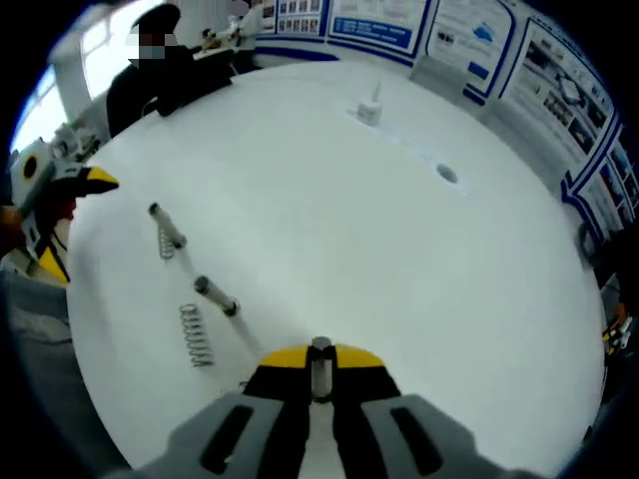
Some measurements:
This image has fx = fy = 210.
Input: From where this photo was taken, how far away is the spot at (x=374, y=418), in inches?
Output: It's roughly 1.8 inches from the lens.
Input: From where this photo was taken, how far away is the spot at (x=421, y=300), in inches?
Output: It's roughly 6.9 inches from the lens.
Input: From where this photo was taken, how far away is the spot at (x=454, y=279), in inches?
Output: It's roughly 7.5 inches from the lens.
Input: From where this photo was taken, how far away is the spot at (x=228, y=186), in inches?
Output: It's roughly 8.8 inches from the lens.
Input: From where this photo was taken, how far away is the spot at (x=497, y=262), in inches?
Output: It's roughly 8.2 inches from the lens.
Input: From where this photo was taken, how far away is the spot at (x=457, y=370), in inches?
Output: It's roughly 5.6 inches from the lens.
